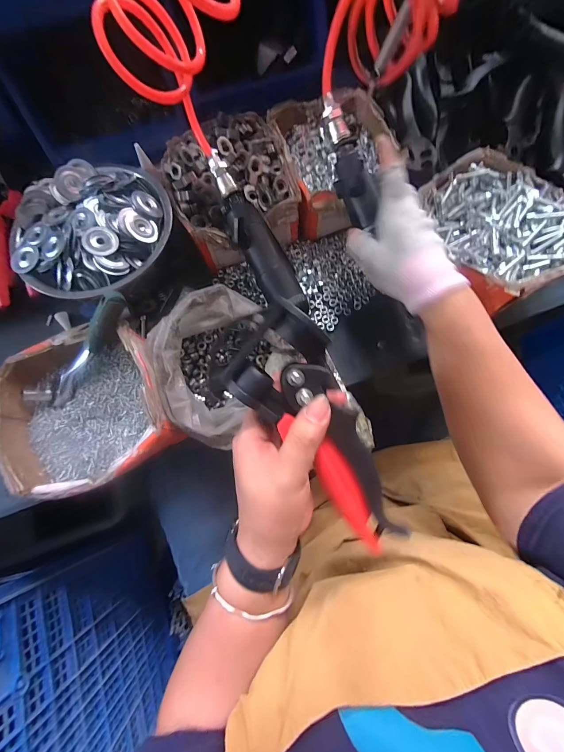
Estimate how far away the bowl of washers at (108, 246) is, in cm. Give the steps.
Edge pixels: (9, 263), (203, 263)
True size across the view ≈ 24.3 cm
Apparent size = 203 − 9 = 194 px
Focal length ≈ 300 px
Depth = focal length × true size ÷ apparent size = 300 × 24.3 ÷ 194 = 37.6 cm
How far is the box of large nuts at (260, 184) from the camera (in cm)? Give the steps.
Edge pixels: (219, 114), (283, 246)
True size across the view ≈ 18.7 cm
Apparent size = √((283 − 219)² + (246 − 114)²) = 147 px
Depth = focal length × true size ÷ apparent size = 300 × 18.7 ÷ 147 = 38.2 cm
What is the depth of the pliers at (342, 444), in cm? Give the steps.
Edge pixels: (217, 344), (407, 534)
True size across the view ≈ 19.5 cm
Apparent size = √((407 − 217)² + (534 − 344)²) = 269 px
Depth = focal length × true size ÷ apparent size = 300 × 19.5 ÷ 269 = 21.7 cm
